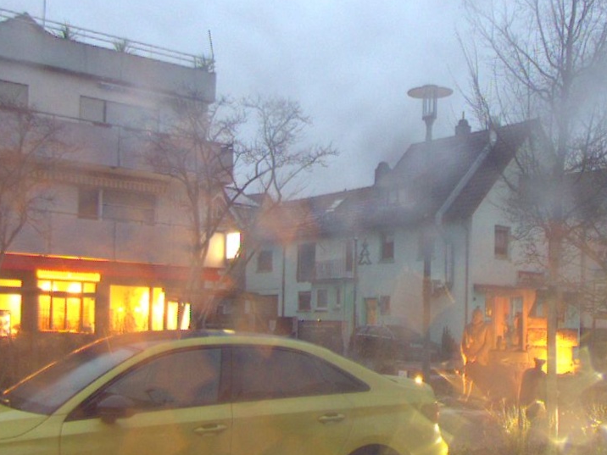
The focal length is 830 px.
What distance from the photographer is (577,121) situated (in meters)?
8.10

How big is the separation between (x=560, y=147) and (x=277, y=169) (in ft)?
14.4

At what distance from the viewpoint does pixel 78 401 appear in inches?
195

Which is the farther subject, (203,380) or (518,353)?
(518,353)

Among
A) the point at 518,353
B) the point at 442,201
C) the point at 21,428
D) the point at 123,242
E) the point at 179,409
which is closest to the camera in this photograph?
the point at 21,428

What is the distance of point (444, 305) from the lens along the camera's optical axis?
37464 millimetres

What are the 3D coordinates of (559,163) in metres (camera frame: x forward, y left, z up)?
(8.42, -2.55, 0.60)

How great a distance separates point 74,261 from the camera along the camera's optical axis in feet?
83.4

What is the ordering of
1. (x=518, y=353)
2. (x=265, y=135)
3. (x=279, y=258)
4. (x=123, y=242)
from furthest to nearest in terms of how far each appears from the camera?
(x=279, y=258) > (x=123, y=242) > (x=518, y=353) > (x=265, y=135)

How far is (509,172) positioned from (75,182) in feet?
68.0

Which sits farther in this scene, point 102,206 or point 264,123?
point 102,206

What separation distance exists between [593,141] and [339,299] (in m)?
34.1

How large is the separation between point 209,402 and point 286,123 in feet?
18.5

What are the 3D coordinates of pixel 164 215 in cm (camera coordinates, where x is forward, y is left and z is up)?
(2880, 476, 37)

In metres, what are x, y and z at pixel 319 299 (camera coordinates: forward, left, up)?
(43.65, -0.80, -3.63)

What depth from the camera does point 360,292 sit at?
4211cm

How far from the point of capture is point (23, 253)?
80.6ft

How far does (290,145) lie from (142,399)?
6.17 m

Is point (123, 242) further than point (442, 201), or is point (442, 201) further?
point (442, 201)

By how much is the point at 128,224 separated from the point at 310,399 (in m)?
21.6

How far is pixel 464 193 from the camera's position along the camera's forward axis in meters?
37.2

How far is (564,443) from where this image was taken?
29.0 feet

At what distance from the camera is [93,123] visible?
85.1 feet
